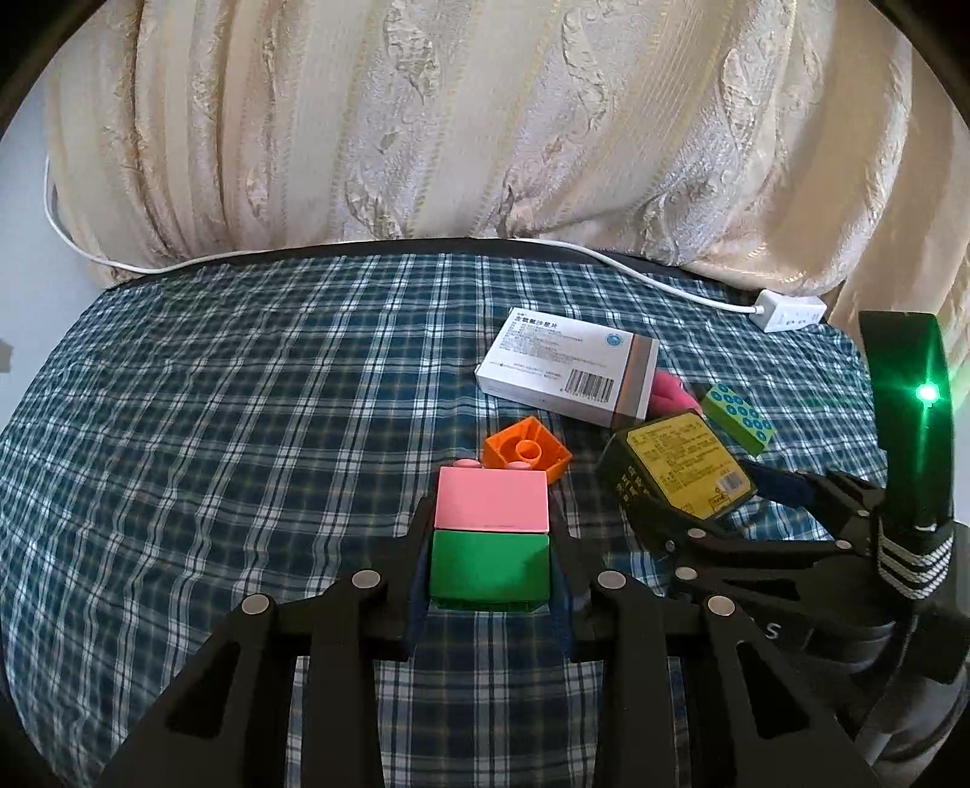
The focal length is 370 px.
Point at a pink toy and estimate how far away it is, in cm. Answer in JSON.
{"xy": [476, 499], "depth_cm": 10.2}
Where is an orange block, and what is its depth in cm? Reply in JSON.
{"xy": [527, 441], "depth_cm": 18.4}
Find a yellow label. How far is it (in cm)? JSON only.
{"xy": [685, 458], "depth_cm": 17.2}
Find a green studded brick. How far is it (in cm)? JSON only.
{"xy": [725, 408], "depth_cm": 22.7}
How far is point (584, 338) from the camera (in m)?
0.223
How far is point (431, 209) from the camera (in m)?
0.369
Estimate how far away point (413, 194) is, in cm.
35.4
